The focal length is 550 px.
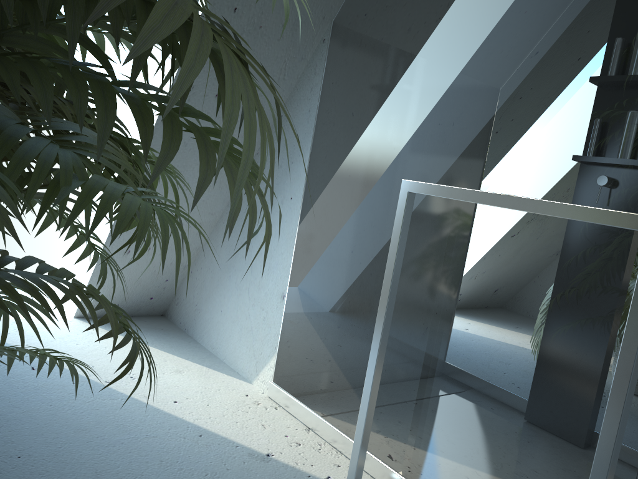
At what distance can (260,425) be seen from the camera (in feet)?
5.95

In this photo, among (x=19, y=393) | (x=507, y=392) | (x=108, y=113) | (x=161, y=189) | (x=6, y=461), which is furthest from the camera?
(x=161, y=189)

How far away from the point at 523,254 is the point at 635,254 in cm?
24

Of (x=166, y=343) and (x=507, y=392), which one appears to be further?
(x=166, y=343)

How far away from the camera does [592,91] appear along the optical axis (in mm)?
1181

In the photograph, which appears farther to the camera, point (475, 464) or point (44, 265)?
point (475, 464)

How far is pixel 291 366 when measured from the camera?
77.1 inches

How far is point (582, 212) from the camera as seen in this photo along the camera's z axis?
1.05 m

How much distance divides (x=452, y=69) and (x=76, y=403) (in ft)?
4.96

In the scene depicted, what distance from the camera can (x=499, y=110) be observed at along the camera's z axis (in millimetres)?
1359

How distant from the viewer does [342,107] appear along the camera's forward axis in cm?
183

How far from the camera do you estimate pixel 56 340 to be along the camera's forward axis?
2.25m

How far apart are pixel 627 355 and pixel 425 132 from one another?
2.61 feet

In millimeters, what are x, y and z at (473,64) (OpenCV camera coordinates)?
(400, -452, 1428)

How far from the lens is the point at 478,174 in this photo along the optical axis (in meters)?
1.39

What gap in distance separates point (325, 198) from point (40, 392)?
3.67ft

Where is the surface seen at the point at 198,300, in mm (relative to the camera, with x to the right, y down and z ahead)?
(-556, 280, 2550)

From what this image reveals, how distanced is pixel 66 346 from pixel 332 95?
143cm

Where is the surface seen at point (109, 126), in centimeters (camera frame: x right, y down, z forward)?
(-15, -8, 39)

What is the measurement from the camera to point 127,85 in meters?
0.43

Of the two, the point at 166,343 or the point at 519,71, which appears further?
the point at 166,343

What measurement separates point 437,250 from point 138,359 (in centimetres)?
134

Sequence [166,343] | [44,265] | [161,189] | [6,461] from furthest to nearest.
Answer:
[166,343], [161,189], [6,461], [44,265]
